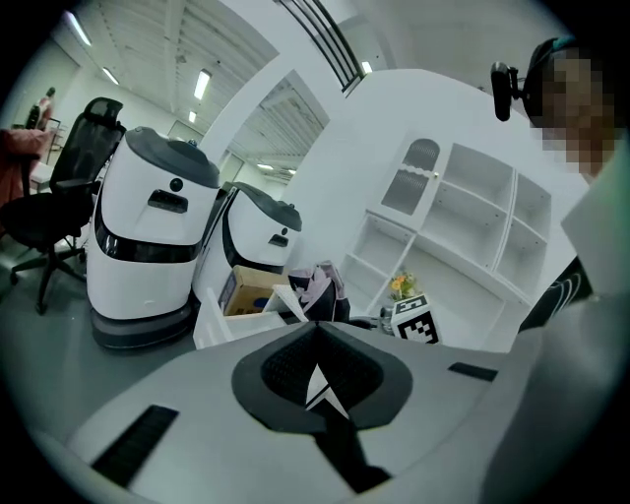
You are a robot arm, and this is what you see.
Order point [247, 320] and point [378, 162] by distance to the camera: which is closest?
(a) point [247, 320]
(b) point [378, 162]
a
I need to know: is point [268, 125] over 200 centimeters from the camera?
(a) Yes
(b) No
a
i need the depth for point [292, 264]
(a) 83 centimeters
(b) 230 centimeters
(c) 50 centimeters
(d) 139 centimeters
d
